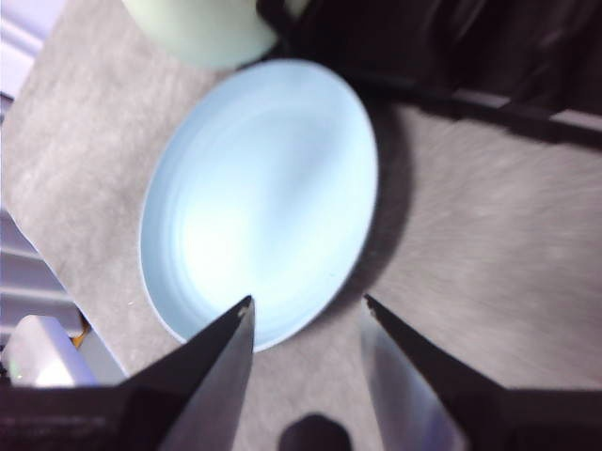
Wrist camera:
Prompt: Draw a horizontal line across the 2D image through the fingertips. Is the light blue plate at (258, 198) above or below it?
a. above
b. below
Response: a

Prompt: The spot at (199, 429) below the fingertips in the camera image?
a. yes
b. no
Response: a

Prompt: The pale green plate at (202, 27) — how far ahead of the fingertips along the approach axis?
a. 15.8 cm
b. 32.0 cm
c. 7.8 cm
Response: a

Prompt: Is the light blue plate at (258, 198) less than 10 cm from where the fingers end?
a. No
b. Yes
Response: a

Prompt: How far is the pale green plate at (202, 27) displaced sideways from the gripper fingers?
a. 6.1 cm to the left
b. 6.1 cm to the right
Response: a

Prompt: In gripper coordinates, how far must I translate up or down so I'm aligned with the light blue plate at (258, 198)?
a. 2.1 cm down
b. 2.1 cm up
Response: a

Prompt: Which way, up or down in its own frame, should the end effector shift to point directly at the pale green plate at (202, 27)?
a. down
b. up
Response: b

